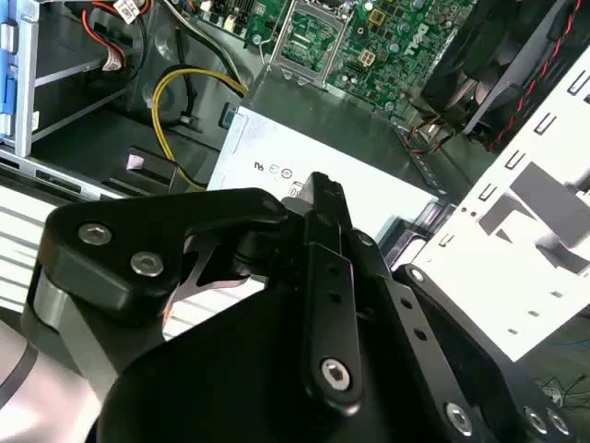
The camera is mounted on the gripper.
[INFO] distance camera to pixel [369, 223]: 236 mm
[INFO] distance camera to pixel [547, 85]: 182 mm
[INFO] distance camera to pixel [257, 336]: 74 mm
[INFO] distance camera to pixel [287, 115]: 225 mm
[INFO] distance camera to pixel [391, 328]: 85 mm
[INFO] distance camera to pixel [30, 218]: 230 mm
